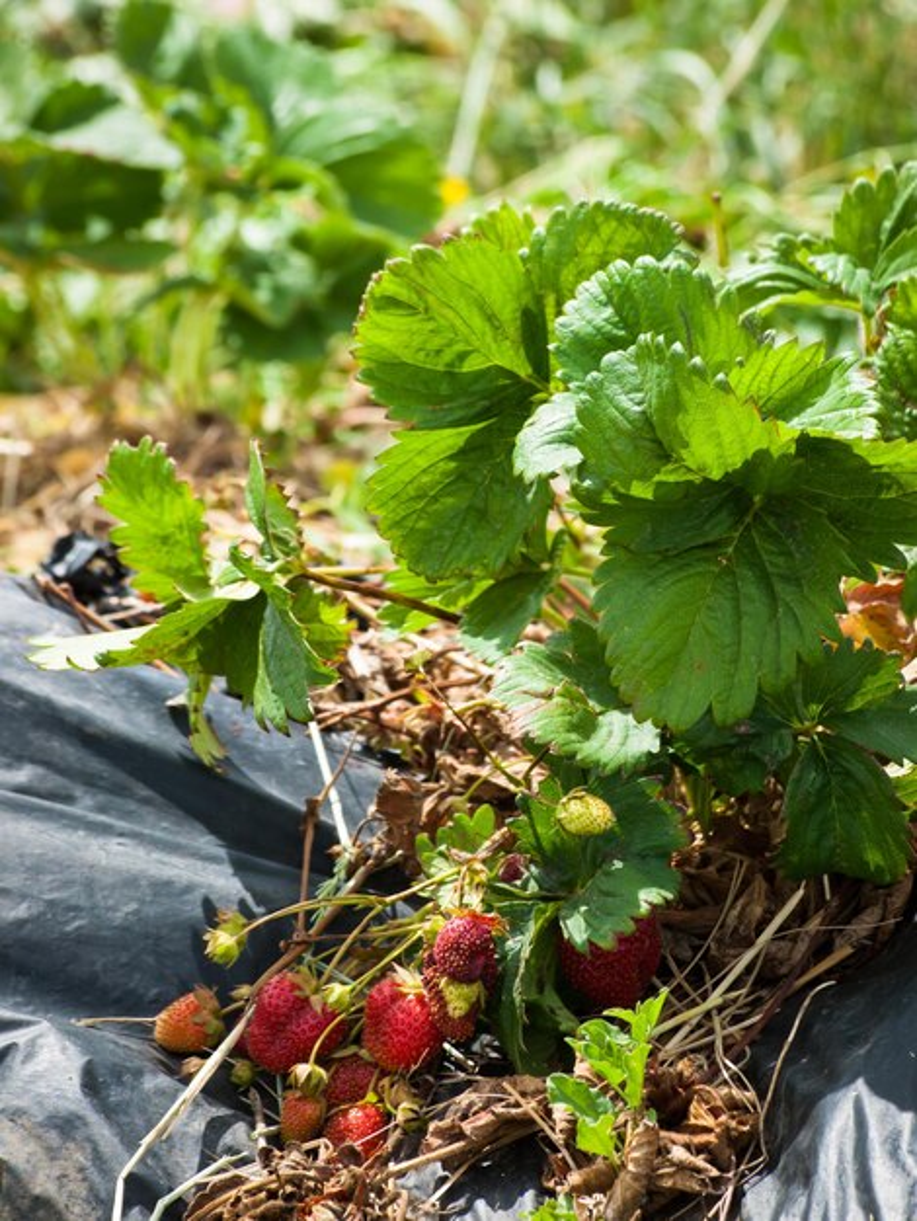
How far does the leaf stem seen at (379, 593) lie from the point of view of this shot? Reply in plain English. Around 68.7 cm.
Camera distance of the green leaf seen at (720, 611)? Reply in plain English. Depth: 60.3 cm.
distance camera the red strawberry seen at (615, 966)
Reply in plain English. 63.1 cm, roughly.
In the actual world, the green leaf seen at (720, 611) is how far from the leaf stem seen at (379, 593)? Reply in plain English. Straight line: 12.7 cm.
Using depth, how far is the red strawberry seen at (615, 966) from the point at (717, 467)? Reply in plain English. Roughly 14.6 cm.
